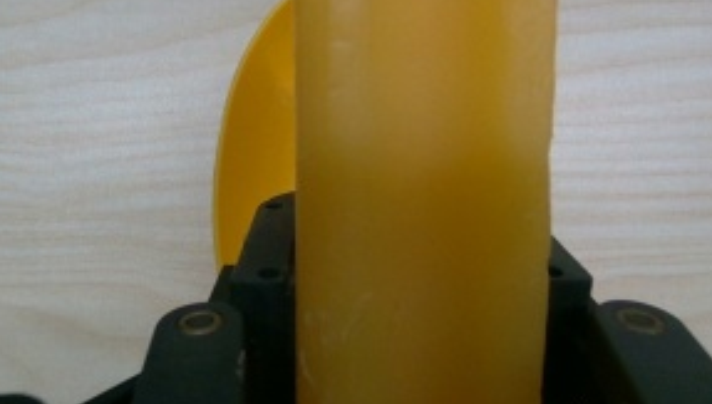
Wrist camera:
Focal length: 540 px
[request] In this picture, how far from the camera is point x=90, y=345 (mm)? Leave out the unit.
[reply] 179
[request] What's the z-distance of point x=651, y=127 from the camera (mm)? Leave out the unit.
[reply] 209
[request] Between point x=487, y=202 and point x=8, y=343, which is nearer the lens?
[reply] point x=487, y=202
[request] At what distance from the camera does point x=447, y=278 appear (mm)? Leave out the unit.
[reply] 65
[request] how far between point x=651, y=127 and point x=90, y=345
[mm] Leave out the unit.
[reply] 219
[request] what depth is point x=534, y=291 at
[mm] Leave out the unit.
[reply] 70
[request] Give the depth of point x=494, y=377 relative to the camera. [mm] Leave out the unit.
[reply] 68
